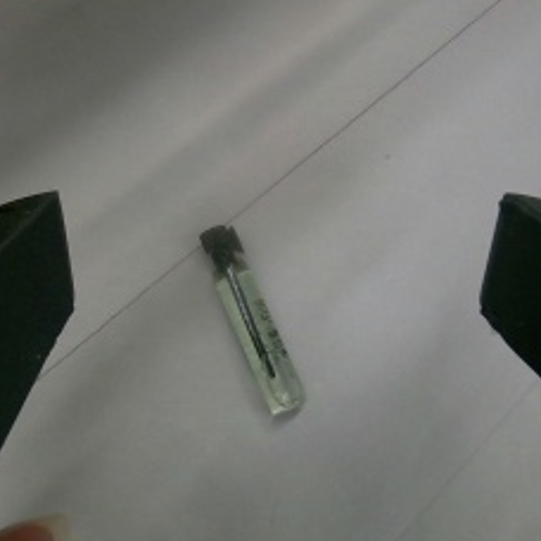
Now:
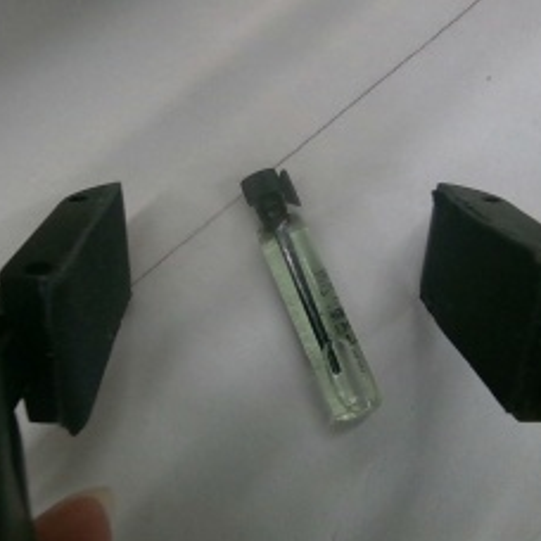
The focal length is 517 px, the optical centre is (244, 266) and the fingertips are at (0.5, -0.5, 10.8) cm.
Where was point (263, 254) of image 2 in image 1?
[216, 290]
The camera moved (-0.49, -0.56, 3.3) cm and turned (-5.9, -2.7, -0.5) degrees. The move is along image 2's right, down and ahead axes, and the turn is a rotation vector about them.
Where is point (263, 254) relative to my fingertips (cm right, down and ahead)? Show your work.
Match in image 1: (216, 290)
Lens distortion: small
Corrected for the turn = (216, 290) rotated by (5.9, 2.7, 0.5) degrees = (240, 237)
Disparity in x = 240 - 263 = -23 px
Pixels from centre = 240 - 244 = -4 px
Depth = (focal length * move right - pixels from centre * move ahead) / disparity = (517 * (-0.49) - (-4) * 3.3) / (-23) = (-253.33 - (-13.2)) / (-23) = -240.13 / (-23) = 10.4 cm
Right of the camera = (x - centre x) * depth / focal length = (263 - 244) * 10.4 / 517 = 0.4 cm
Down from the camera = (y - centre y) * depth / focal length = (254 - 266) * 10.4 / 517 = -0.2 cm
Offset = (right, down, depth) - fingertips = (0.4, -0.2, 10.4) - (0.5, -0.5, 10.8) = (-0.1, 0.3, -0.4) cm
If I closed now, would that point be between the fingertips? yes
